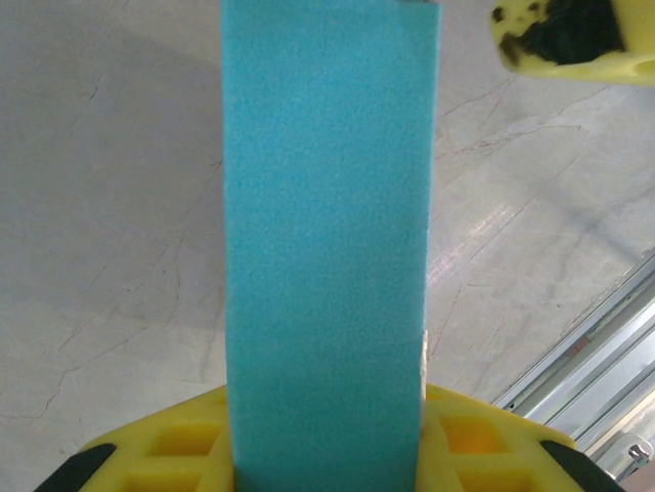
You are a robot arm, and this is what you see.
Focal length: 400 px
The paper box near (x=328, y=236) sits 5.3 cm from the camera.
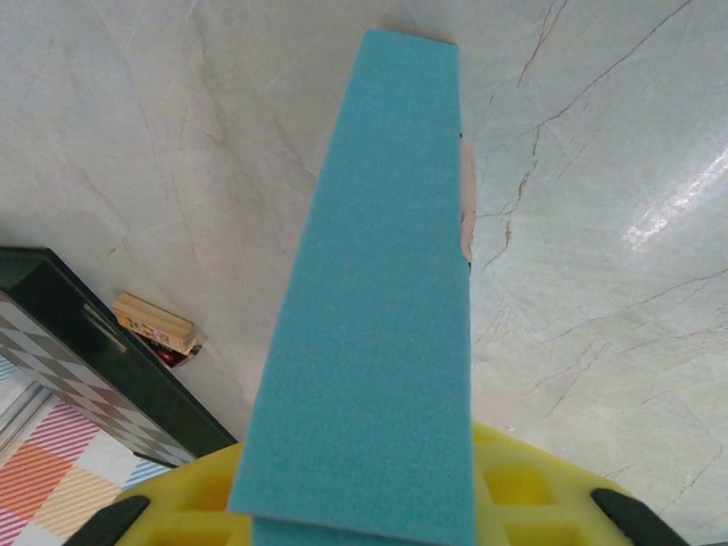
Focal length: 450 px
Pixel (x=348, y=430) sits 5.8 cm from the camera.
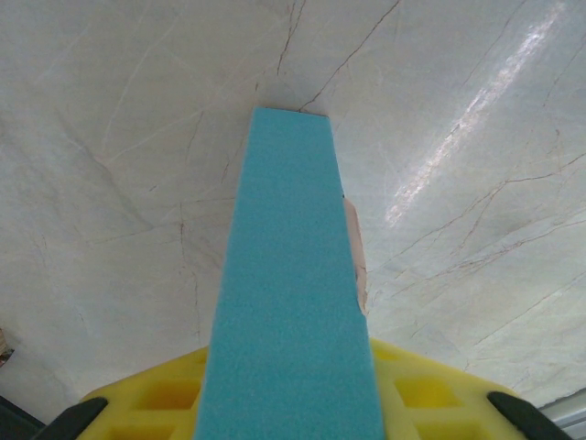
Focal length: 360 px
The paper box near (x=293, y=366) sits 6.0 cm from the camera.
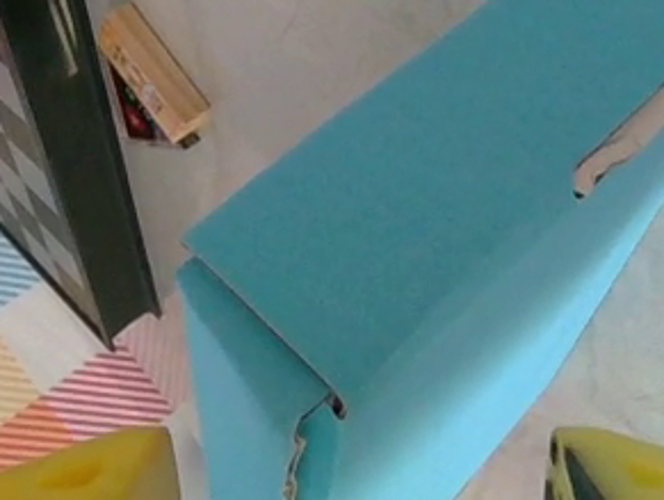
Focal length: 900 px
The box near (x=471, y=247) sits 10.9 cm from the camera.
